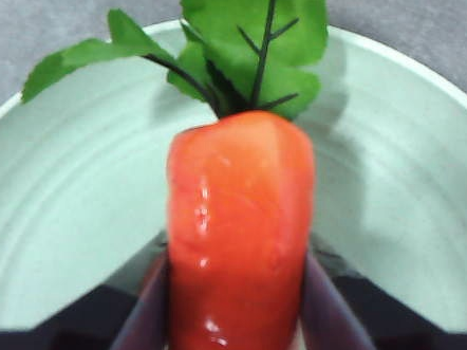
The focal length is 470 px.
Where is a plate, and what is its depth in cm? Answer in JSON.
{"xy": [435, 203], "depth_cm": 14.4}
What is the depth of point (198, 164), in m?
0.109
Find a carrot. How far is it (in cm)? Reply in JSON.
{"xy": [241, 171], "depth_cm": 10.7}
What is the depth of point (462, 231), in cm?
14.0
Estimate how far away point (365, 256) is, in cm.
14.3
